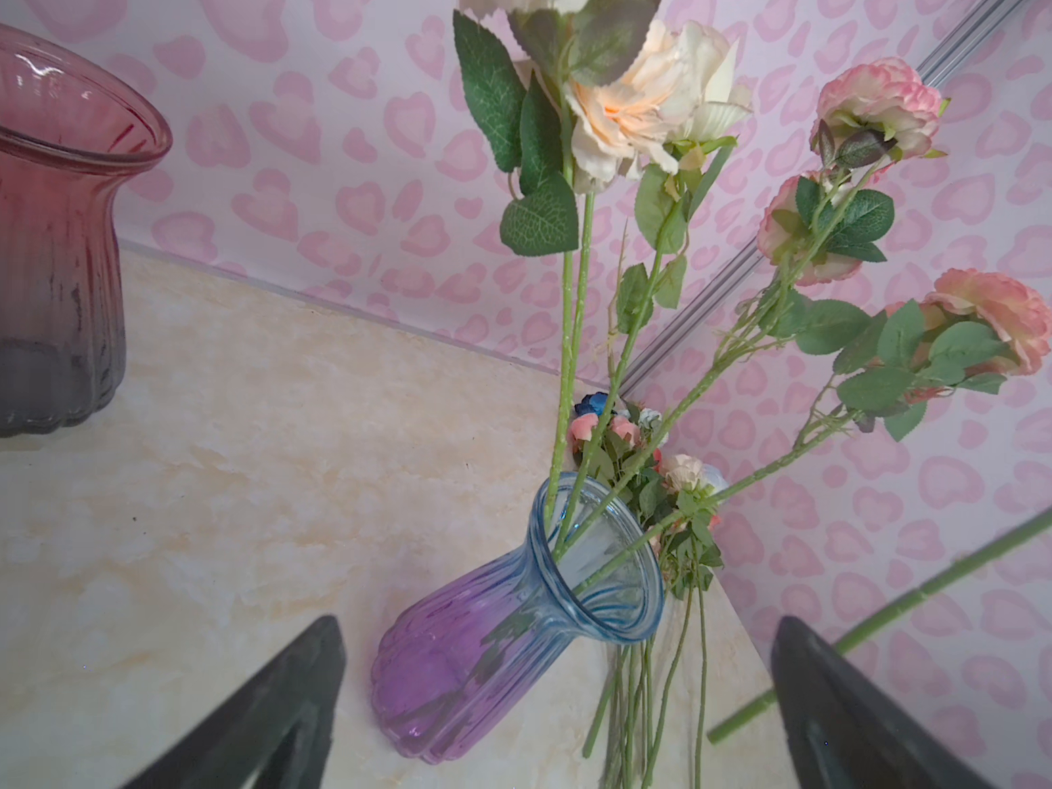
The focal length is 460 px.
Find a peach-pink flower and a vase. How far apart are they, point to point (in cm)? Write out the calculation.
Peach-pink flower: at (879, 96), depth ≈ 28.6 cm
Vase: at (26, 110), depth ≈ 24.5 cm
Difference in the image plane ≈ 49.0 cm
Depth difference = 28.6 - 24.5 = 4.1 cm
Straight-line distance = √(difference in the image plane² + depth difference²) = √(49.0² + 4.1²) = 49.2 cm
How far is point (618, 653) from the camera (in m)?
0.522
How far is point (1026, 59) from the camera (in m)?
0.653
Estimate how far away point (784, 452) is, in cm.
79.8
